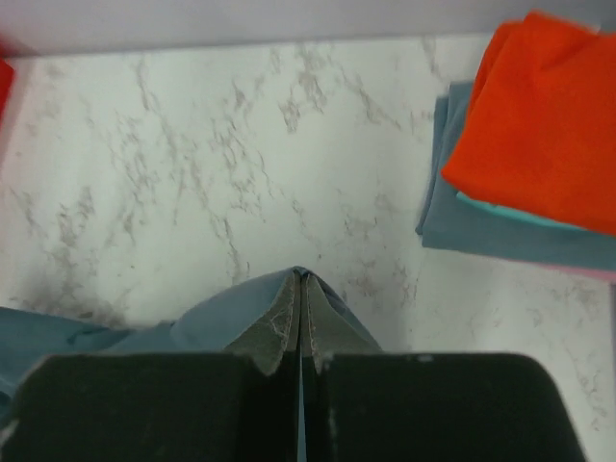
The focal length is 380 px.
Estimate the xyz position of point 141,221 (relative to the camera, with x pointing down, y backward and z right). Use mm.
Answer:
(-14, -523, -230)

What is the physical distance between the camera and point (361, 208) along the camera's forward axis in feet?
1.52

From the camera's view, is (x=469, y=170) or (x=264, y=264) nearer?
(x=469, y=170)

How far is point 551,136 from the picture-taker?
323mm

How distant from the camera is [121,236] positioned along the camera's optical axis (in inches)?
20.66

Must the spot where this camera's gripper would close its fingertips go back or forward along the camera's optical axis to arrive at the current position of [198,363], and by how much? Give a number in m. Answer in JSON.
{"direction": "back", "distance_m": 0.115}

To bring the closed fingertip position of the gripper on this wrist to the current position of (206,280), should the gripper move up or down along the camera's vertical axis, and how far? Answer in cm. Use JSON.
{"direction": "down", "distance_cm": 4.2}

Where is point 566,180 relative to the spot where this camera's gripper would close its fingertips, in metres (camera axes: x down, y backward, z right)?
(-0.064, -0.163, 0.220)

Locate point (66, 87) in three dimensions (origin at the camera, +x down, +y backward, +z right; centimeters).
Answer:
(-23.3, -59.9, -38.5)

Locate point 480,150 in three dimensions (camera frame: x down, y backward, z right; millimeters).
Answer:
(-74, -341, 159)

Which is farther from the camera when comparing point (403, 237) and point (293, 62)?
point (293, 62)

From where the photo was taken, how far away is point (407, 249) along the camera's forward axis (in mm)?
442

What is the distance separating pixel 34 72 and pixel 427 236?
679 mm

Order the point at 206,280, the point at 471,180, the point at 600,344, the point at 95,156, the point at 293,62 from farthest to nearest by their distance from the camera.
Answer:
1. the point at 95,156
2. the point at 293,62
3. the point at 206,280
4. the point at 600,344
5. the point at 471,180

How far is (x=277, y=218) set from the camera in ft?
1.58

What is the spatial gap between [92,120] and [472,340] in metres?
0.61

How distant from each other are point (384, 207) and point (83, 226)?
1.401ft

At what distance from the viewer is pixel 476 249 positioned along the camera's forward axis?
38.1 centimetres

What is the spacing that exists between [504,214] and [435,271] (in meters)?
0.11

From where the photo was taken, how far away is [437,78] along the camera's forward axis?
0.47 meters

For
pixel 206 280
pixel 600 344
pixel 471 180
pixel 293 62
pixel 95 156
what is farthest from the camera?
pixel 95 156

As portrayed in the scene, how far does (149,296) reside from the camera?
498 mm

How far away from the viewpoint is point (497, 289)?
414mm

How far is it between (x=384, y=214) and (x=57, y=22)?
546mm

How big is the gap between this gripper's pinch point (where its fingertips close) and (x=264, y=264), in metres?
0.33

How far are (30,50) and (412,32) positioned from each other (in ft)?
2.00
